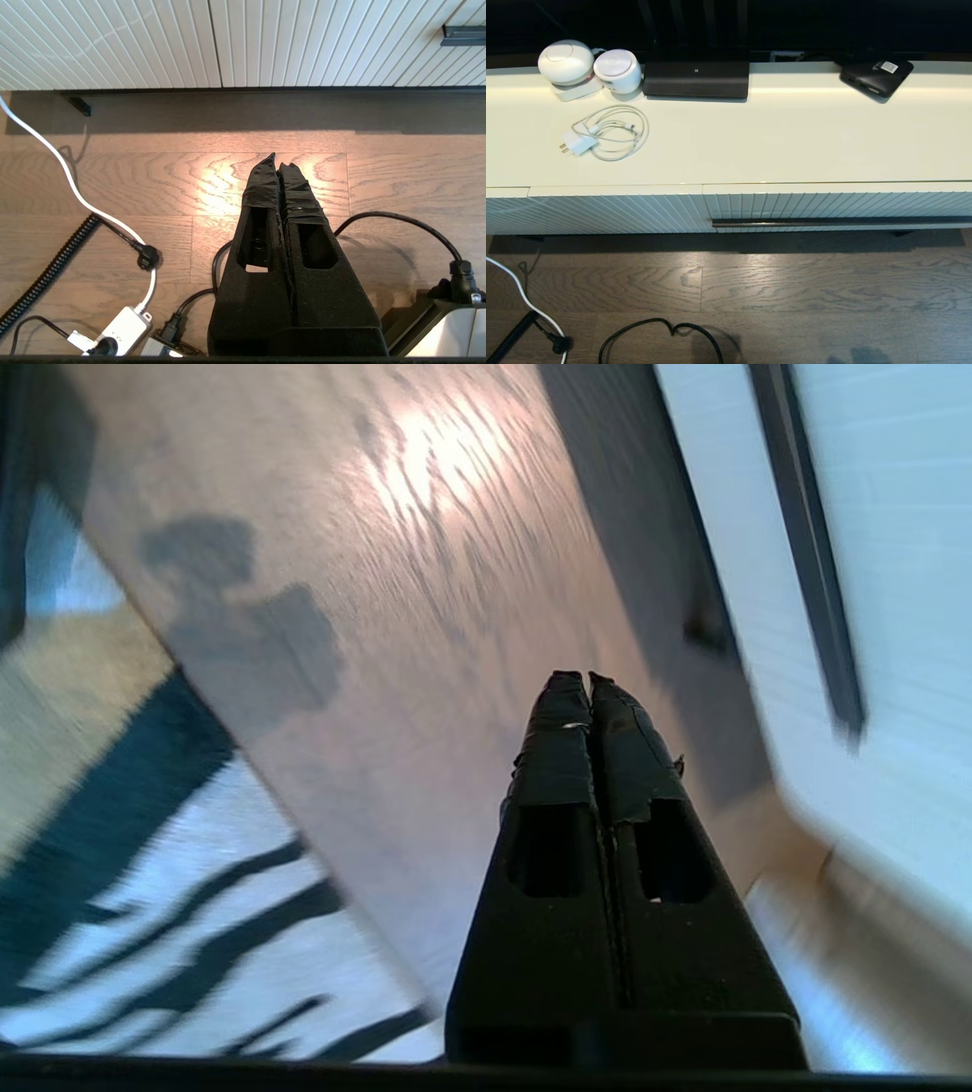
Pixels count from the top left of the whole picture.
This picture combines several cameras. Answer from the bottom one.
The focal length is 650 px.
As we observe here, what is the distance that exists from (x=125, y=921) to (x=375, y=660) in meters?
0.350

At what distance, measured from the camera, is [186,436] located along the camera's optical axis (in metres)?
0.531

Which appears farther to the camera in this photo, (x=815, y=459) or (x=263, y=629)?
(x=263, y=629)

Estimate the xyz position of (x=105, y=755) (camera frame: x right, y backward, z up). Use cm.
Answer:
(-33.5, -59.2, -2.4)

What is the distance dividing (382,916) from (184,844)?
0.209m

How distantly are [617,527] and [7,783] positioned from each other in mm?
593

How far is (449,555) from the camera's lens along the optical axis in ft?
1.960

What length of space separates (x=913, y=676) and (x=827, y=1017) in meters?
0.461

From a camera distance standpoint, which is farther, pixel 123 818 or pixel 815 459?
pixel 123 818

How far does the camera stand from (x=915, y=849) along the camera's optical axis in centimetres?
43.0

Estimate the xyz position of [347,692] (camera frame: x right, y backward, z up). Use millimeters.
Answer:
(-130, -619, 34)

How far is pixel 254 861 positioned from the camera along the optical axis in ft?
2.127

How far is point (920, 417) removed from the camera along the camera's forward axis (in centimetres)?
27.6

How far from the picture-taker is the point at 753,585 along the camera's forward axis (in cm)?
47.9

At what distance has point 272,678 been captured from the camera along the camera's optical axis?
602 millimetres

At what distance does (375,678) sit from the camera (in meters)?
0.621

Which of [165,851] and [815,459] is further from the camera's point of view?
[165,851]
